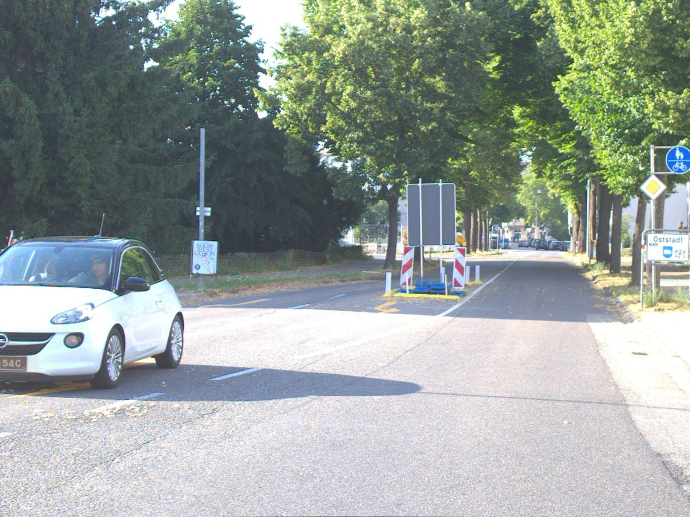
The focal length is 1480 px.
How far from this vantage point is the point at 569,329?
85.3ft

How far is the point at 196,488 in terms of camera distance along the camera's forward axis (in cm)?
894

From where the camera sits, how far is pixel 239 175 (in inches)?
2566

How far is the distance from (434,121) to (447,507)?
154 feet

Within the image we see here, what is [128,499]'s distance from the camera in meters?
8.46

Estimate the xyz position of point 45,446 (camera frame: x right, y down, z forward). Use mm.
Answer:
(-2129, 1331, 10512)

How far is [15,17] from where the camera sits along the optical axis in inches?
1722

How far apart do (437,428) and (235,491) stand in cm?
361

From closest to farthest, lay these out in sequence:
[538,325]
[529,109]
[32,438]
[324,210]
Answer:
[32,438], [538,325], [324,210], [529,109]

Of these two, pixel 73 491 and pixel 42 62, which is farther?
pixel 42 62

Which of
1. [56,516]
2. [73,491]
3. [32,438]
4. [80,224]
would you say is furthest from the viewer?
[80,224]

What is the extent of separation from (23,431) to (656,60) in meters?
22.6

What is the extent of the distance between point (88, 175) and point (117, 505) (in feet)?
115

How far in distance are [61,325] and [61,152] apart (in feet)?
100

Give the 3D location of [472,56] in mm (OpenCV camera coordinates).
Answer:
(4779, -7569, 55671)

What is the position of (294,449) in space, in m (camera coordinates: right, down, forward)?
(-0.36, 1.36, 10.59)

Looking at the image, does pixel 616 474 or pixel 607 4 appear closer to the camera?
pixel 616 474

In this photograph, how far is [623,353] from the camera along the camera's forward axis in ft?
70.6

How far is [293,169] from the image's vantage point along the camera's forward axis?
221ft

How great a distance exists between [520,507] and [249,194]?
57.7m

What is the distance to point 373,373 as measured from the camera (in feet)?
55.3

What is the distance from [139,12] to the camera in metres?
46.0

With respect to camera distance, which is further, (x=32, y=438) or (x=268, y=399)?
(x=268, y=399)
